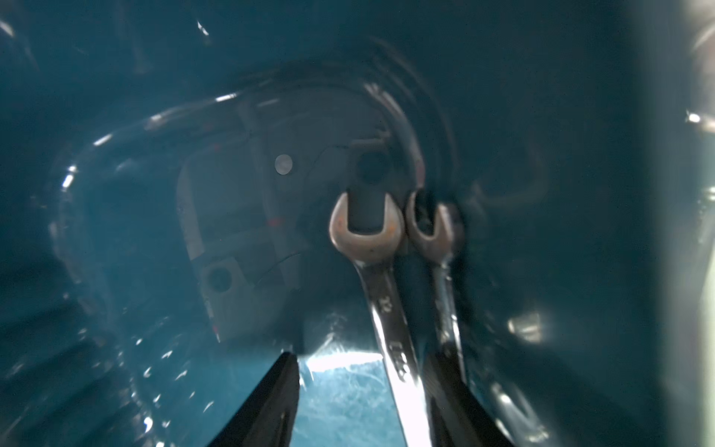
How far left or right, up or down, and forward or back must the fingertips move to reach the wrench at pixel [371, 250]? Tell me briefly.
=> Approximately 0.4 cm to the right, 4.1 cm up and 1.1 cm forward.
